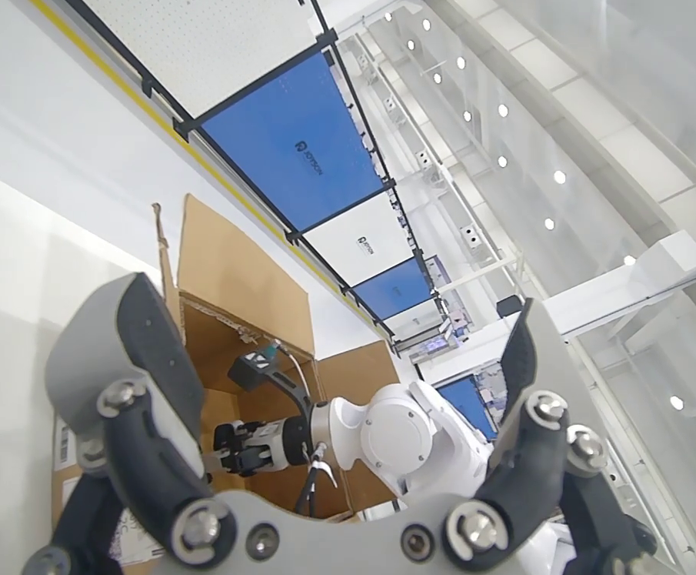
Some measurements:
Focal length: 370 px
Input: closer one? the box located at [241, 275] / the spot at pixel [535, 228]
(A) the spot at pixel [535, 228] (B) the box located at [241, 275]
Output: (B)
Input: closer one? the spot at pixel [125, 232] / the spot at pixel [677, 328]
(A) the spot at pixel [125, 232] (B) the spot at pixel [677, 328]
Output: (A)
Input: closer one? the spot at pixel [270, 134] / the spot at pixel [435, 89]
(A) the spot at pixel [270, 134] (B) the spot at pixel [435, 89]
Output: (A)
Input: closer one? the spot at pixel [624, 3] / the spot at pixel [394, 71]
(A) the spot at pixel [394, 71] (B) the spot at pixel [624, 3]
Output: (B)
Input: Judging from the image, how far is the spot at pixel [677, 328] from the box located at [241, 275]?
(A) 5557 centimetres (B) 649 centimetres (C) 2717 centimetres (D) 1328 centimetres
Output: (B)
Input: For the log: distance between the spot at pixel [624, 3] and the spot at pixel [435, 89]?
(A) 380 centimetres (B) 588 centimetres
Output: (A)
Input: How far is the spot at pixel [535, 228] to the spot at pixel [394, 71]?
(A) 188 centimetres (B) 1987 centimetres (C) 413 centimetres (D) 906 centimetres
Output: (C)
